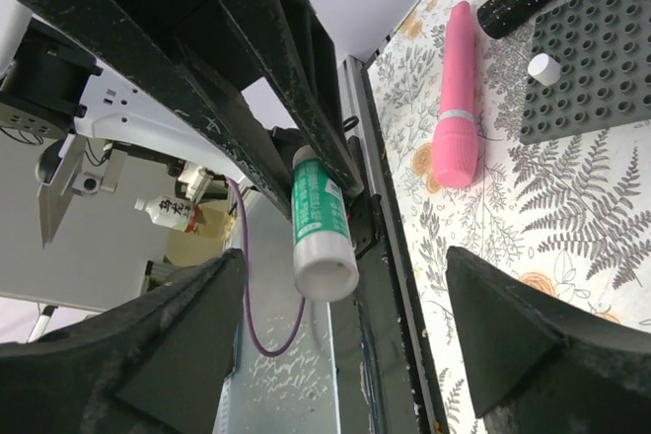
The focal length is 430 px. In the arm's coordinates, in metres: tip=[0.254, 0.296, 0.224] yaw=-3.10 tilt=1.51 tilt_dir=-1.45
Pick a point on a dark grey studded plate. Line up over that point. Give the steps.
Dark grey studded plate: at (623, 35)
Where the gripper would land: (345, 254)
Error right in the picture ≈ 0.070 m
Error up in the picture ≈ 0.213 m
Picture right, in the arm's axes = (cos(yaw), sin(yaw)) = (cos(-3.10), sin(-3.10)) = (-0.999, -0.042)
Picture up, in the arm's axes = (-sin(yaw), cos(yaw)) = (0.042, -0.999)
Move = error right × picture right + error up × picture up = 0.070 × (-0.999, -0.042) + 0.213 × (0.042, -0.999) = (-0.061, -0.216) m
Target = tip + move = (0.254, 0.296) + (-0.061, -0.216) = (0.193, 0.080) m
Length of the move = √((-0.061)² + (-0.216)²) = 0.224 m
Already lined up (within 0.02 m)? 0.224 ≥ 0.02, so no
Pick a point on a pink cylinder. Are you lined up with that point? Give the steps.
Pink cylinder: at (455, 145)
Where the gripper would land: (345, 254)
Error right in the picture ≈ -0.079 m (as if seen from straight overhead; perspective puts the point's pixel right of the landing spot)
Error up in the picture ≈ 0.198 m
Picture right, in the arm's axes = (cos(yaw), sin(yaw)) = (cos(-3.10), sin(-3.10)) = (-0.999, -0.042)
Picture up, in the arm's axes = (-sin(yaw), cos(yaw)) = (0.042, -0.999)
Move = error right × picture right + error up × picture up = -0.079 × (-0.999, -0.042) + 0.198 × (0.042, -0.999) = (0.087, -0.194) m
Target = tip + move = (0.254, 0.296) + (0.087, -0.194) = (0.341, 0.102) m
Length of the move = √(0.087² + (-0.194)²) = 0.213 m
Lined up (within 0.02 m)? 0.213 ≥ 0.02, so no
